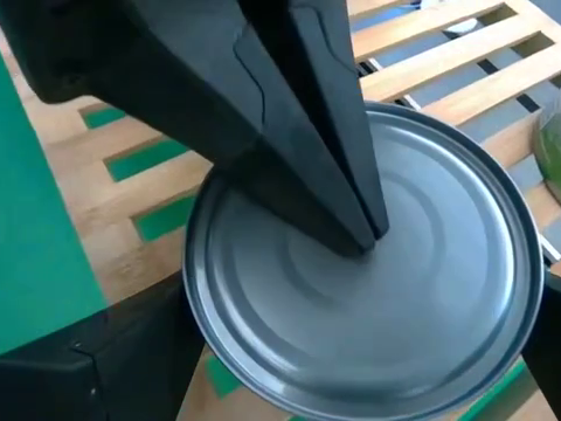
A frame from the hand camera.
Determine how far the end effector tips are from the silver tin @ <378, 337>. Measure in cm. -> 2.7
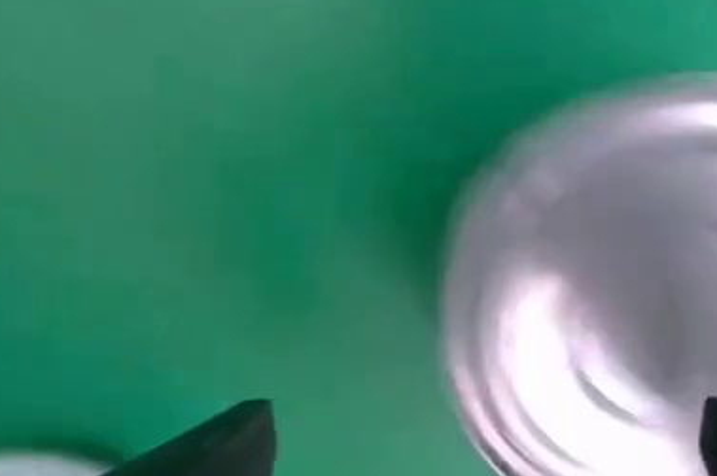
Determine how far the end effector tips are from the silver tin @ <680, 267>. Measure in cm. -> 6.5
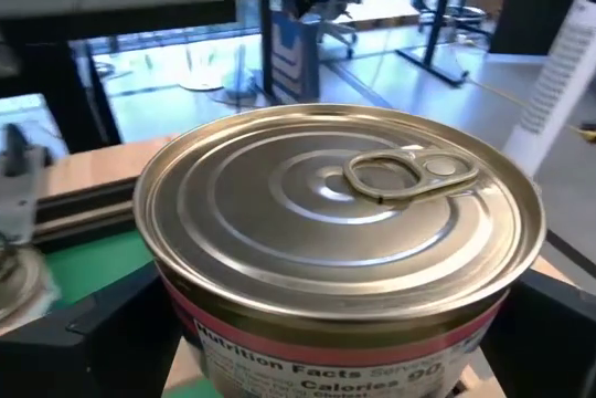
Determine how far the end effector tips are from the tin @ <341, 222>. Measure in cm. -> 3.7
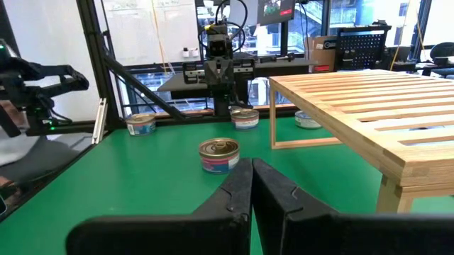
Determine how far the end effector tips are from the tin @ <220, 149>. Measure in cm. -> 37.9
